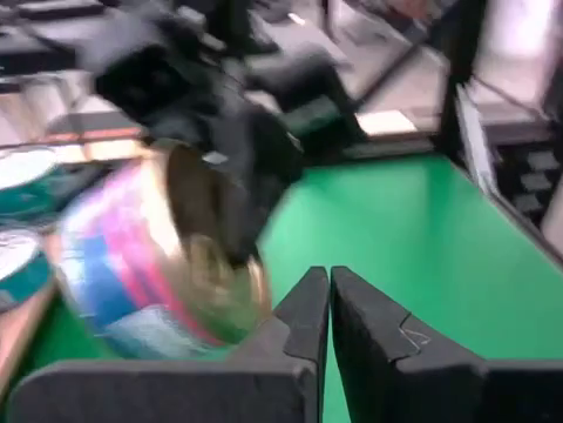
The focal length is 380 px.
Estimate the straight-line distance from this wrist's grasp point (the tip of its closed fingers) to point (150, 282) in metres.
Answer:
0.055

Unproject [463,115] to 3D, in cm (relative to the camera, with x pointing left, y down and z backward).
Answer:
(-26.0, -13.6, -53.1)

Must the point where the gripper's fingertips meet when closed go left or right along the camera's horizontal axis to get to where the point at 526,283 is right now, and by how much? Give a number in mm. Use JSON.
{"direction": "right", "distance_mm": 230}

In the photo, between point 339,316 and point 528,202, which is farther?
point 528,202

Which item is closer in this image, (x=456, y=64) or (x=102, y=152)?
(x=456, y=64)

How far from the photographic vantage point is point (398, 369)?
54 millimetres

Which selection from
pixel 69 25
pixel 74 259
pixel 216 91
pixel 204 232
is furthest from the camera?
pixel 69 25

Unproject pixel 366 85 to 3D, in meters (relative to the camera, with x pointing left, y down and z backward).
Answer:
(-0.119, -0.177, -0.529)

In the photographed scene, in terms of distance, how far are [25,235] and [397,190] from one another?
16.79 inches

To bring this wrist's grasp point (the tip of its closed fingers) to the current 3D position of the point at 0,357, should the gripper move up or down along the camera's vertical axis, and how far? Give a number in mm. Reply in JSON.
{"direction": "down", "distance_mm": 89}

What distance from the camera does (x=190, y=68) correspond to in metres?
0.208

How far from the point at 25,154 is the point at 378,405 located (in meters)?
0.470

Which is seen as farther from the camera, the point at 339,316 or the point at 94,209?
the point at 94,209

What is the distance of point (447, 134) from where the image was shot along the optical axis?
0.575 meters

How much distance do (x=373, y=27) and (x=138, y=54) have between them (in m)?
4.552

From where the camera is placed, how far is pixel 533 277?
0.372 metres

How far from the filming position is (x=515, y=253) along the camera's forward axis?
1.316 feet

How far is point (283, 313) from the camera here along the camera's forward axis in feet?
0.244

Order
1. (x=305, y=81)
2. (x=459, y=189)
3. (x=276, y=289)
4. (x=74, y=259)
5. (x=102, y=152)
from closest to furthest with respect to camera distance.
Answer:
(x=74, y=259), (x=305, y=81), (x=276, y=289), (x=459, y=189), (x=102, y=152)

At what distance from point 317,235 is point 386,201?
4.48 inches

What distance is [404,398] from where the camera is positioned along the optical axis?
0.169ft

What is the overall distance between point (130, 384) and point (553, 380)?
39 mm

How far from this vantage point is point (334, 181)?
0.541m

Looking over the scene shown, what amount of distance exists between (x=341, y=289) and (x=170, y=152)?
9.3cm

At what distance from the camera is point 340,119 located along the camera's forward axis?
8.34 inches

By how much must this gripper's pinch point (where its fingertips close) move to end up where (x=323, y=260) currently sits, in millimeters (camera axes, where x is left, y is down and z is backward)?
(-32, 33, -304)

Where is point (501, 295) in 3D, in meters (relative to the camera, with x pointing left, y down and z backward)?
(-0.213, 0.081, -0.357)
